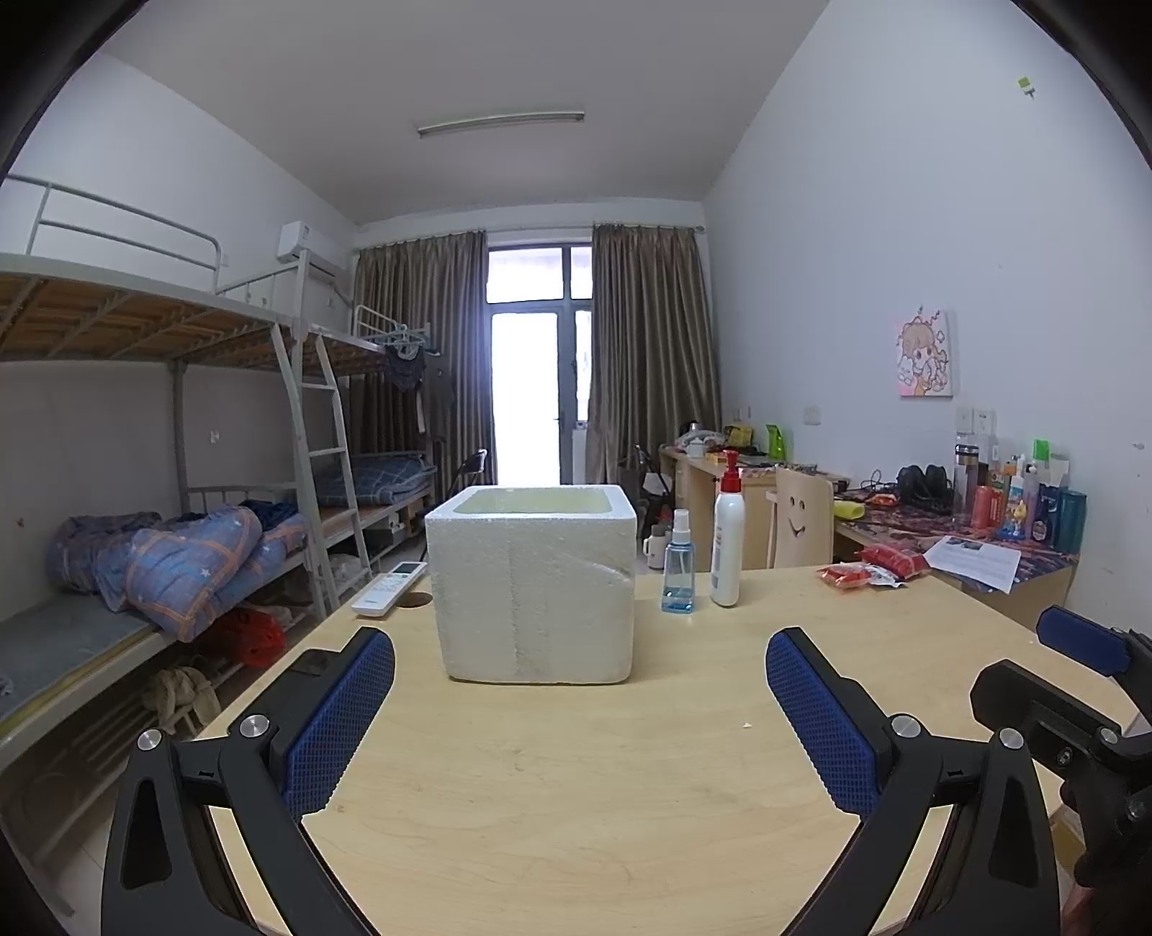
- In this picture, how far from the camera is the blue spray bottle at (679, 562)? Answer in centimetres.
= 53
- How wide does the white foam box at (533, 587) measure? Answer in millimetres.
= 175
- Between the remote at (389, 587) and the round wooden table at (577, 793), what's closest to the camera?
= round wooden table
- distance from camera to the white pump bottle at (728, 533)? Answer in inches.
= 21
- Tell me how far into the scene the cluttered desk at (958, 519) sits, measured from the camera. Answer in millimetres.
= 873
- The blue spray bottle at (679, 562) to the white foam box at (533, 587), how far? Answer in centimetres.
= 23
